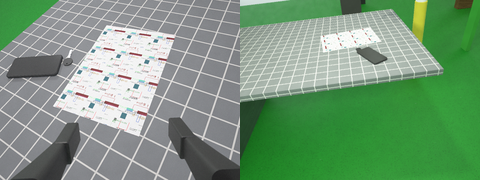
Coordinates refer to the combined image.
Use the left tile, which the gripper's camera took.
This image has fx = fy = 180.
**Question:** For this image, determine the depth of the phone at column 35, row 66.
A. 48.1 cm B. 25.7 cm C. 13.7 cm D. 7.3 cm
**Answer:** A

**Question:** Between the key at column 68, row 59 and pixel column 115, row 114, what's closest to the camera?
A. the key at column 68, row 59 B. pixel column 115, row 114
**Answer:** B

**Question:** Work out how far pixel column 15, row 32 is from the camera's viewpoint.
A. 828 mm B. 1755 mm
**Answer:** B

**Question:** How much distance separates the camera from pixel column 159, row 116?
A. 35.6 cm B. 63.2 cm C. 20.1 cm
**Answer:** A

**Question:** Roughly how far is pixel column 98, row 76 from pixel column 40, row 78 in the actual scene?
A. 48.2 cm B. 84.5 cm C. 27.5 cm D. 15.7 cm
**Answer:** D

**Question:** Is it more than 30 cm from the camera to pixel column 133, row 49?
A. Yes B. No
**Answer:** A

